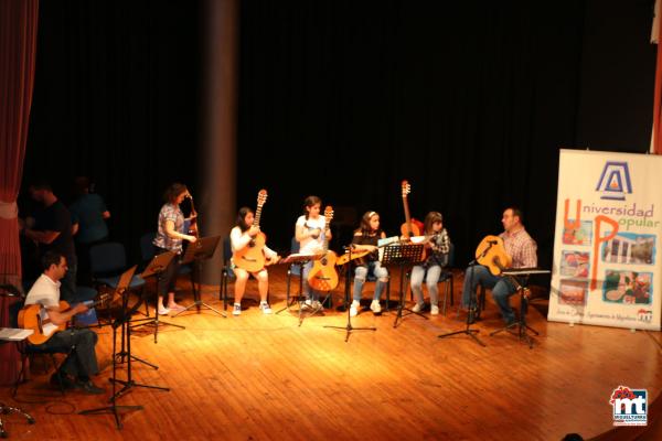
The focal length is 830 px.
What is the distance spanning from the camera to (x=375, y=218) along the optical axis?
8.81 m

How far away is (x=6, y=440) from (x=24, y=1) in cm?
327

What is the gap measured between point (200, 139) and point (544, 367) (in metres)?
4.89

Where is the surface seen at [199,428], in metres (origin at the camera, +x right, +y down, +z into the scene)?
(-0.93, 1.47, 5.88)

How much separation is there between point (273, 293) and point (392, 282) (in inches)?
64.0

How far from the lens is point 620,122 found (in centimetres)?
978

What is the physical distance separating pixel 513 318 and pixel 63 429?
15.3 ft

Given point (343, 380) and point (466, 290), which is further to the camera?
point (466, 290)

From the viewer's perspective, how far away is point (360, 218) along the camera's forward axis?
12.1 m

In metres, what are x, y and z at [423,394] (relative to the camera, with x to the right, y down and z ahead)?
(0.74, 1.39, 6.66)

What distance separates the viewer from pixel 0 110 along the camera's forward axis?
641 centimetres

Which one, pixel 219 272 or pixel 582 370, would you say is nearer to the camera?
pixel 582 370

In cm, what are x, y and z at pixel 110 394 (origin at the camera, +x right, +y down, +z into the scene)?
(-171, 135, 648)

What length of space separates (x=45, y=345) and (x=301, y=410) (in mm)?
2018

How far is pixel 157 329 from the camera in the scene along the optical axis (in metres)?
8.10

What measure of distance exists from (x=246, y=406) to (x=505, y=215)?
12.0ft

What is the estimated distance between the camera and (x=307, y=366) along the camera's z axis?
7238 millimetres

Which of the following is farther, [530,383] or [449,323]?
[449,323]

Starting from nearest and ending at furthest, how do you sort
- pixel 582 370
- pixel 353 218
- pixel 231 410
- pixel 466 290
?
pixel 231 410, pixel 582 370, pixel 466 290, pixel 353 218

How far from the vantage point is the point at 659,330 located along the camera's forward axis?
28.5 feet

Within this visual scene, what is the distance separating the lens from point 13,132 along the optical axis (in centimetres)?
649

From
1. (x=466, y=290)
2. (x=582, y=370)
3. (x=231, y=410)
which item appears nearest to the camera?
(x=231, y=410)

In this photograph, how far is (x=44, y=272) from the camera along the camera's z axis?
20.7 feet
